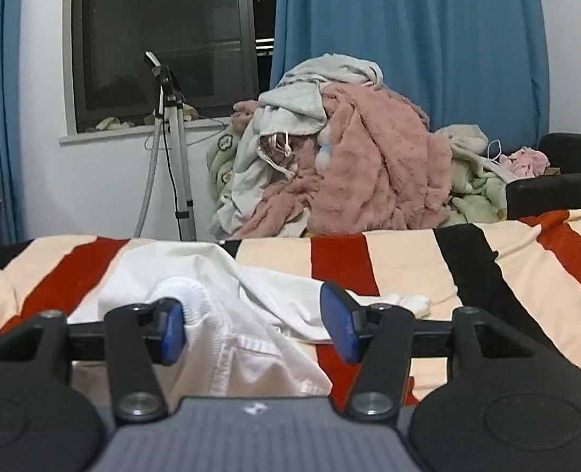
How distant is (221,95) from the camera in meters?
1.724

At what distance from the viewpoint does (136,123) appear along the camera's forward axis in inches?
66.94

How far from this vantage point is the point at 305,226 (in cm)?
120.0

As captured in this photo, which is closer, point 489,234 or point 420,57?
point 489,234

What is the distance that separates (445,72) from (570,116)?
0.694 meters

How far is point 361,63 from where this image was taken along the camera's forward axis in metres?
1.281

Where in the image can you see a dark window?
[165, 2]

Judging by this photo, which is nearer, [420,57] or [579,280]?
[579,280]

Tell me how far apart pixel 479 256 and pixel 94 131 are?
5.628ft

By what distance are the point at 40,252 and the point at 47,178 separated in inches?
52.27

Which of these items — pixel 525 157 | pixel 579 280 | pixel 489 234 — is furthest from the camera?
pixel 525 157

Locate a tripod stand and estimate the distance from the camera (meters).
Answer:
(173,163), 1.410 meters

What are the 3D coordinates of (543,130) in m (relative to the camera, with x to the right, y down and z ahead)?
(1.313, -0.501, 1.686)

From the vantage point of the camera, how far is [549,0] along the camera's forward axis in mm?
1407

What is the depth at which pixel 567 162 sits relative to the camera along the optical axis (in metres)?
1.429

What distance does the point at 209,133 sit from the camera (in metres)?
1.627

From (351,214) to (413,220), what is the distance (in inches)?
8.93

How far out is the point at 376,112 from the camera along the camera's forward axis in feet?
3.751

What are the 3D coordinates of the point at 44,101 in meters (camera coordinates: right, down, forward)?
(-1.182, -0.627, 1.562)
